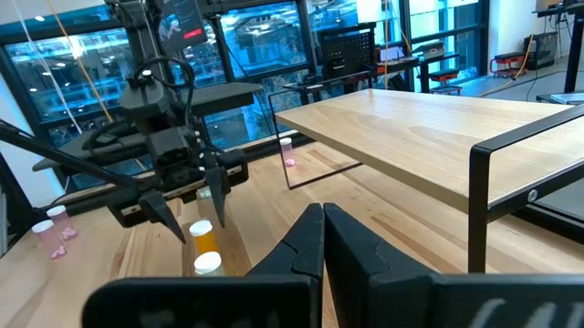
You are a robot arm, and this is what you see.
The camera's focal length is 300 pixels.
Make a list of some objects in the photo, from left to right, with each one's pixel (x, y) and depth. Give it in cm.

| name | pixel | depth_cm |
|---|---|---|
| pink bottle | [46, 231] | 46.5 |
| pink bottle | [58, 214] | 52.1 |
| black computer monitor | [181, 25] | 103.1 |
| pink bottle | [286, 146] | 66.2 |
| black computer monitor | [347, 51] | 233.6 |
| red step stool | [443, 76] | 349.6 |
| red step stool | [508, 59] | 395.3 |

